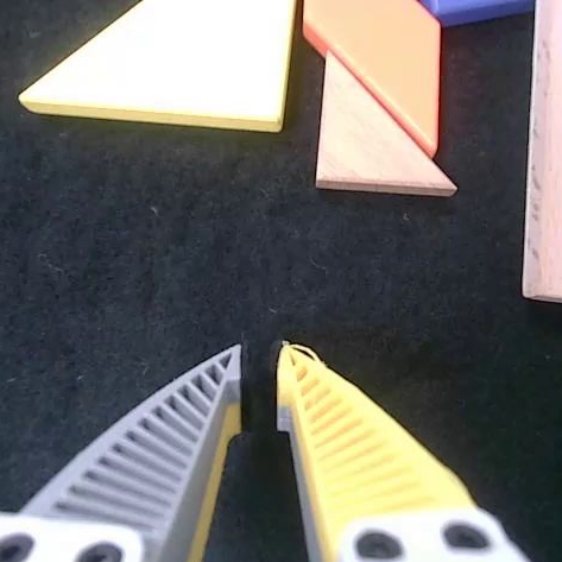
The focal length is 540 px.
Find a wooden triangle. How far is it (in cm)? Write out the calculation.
Position in the image: (370, 147)
Endpoints: (322, 188), (393, 120)
Size in pixels = √((393 - 322)² + (188 - 120)²) = 98 px
True size ≈ 2.5 cm
Distance = focal length · true size / size in pixels = 540 · 2.5 / 98 = 13.8 cm
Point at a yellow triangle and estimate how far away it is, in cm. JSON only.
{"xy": [187, 61], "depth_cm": 14.2}
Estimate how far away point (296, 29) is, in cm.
14.5
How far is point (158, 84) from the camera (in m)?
0.141
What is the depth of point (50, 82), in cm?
14.3
